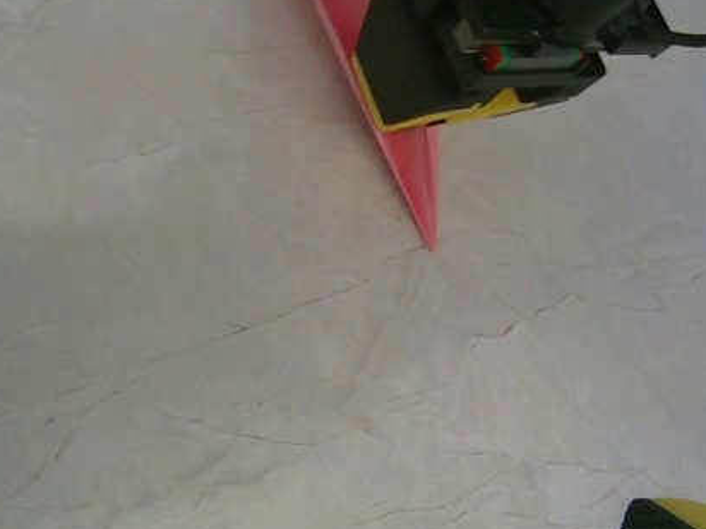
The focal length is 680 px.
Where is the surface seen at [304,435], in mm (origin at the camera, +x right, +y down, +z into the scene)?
(-18, 64, 248)

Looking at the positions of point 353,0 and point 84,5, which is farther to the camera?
point 353,0

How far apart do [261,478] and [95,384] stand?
6.7 cm

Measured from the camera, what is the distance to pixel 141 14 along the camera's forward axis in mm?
287

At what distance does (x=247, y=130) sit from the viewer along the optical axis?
289 mm

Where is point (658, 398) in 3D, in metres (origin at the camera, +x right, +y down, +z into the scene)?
(0.147, 0.065, 0.339)

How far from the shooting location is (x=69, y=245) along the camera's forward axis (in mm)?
234

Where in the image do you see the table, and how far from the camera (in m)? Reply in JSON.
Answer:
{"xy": [86, 382], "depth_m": 0.219}

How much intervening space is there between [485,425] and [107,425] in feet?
0.508

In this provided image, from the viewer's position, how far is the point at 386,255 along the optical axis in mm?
297

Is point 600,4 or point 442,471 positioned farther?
point 442,471

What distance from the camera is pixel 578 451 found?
30.4 centimetres

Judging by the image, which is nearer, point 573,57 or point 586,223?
point 573,57

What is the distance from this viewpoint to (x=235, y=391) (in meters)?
0.243

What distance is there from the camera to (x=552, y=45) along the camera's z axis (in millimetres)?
229

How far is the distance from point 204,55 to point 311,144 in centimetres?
6.1

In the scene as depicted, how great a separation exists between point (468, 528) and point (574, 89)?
6.78 inches

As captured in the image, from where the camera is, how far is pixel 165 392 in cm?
23.0
